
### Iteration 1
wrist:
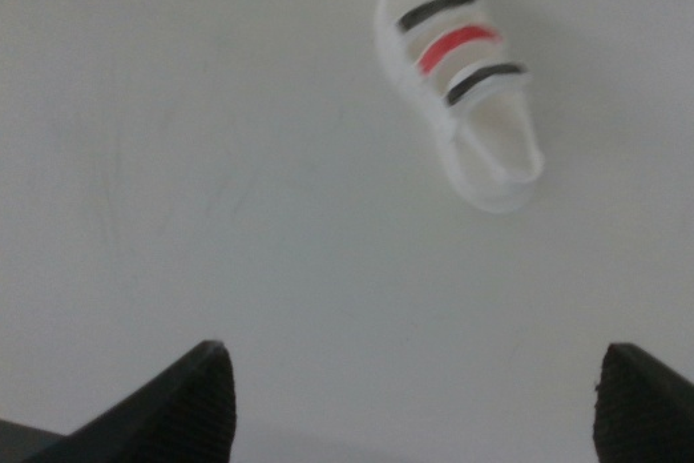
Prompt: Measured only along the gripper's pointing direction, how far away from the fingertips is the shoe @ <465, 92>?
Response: 16.2 centimetres

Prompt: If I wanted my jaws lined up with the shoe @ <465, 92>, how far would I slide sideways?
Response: Right by 2.8 centimetres


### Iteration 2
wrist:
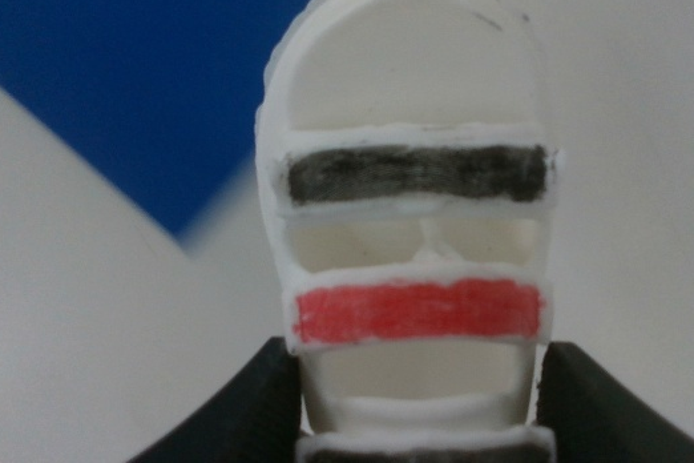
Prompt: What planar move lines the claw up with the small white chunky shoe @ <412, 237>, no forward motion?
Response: Left by 0.2 centimetres, up by 3.7 centimetres

